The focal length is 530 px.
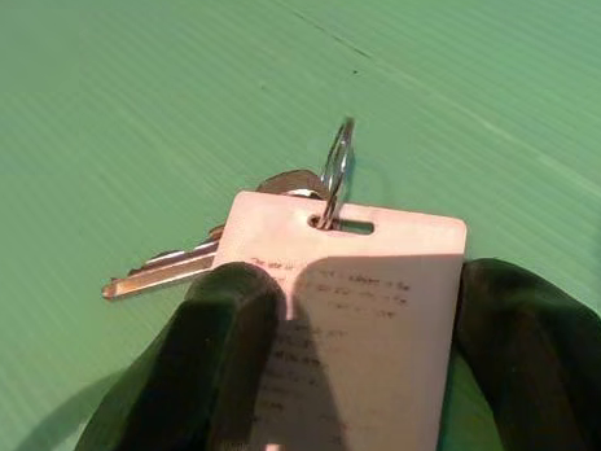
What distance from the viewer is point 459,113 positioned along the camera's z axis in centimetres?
12.7

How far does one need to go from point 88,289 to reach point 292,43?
0.281 feet

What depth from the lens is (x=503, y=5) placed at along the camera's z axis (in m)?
0.140

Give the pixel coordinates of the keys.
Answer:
(193, 262)

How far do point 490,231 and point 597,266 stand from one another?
0.022 metres

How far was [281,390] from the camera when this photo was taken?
9.7 centimetres

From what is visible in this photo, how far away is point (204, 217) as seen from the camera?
128 millimetres

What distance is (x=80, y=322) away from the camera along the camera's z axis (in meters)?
0.125

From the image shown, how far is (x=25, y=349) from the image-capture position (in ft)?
0.412

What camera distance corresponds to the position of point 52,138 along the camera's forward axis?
0.156 meters

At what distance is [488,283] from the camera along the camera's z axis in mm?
91

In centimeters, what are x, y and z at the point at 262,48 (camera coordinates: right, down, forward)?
(-1.1, -5.1, 15.3)

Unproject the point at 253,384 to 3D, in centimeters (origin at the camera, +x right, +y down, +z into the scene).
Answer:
(-0.8, 2.7, 8.9)

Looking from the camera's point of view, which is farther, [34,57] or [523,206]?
[34,57]

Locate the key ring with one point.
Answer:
[337,166]

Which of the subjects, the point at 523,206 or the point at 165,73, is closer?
the point at 523,206

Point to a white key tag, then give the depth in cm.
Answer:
(347, 315), 10.1 cm

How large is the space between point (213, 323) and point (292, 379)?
0.030 meters

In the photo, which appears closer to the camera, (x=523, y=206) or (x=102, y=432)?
(x=102, y=432)
